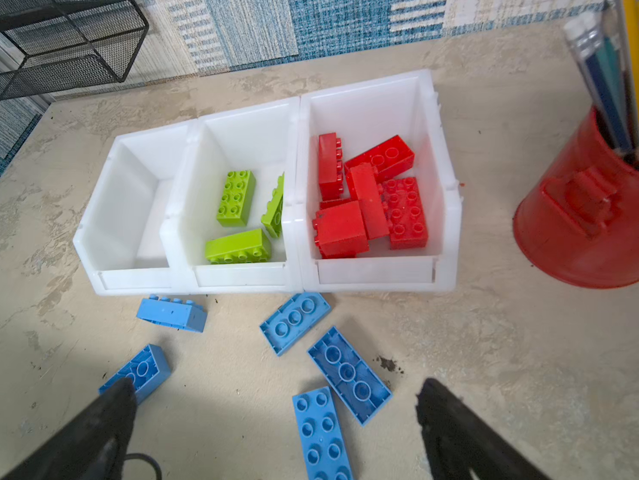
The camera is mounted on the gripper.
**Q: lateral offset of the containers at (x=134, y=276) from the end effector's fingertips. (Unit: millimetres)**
left 150

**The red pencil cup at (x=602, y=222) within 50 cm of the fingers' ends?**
yes

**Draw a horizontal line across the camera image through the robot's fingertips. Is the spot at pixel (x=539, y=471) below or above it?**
below

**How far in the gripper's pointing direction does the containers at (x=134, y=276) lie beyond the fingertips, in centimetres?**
20.0

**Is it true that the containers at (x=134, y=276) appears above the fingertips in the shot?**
yes

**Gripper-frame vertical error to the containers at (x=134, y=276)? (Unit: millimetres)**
down 88

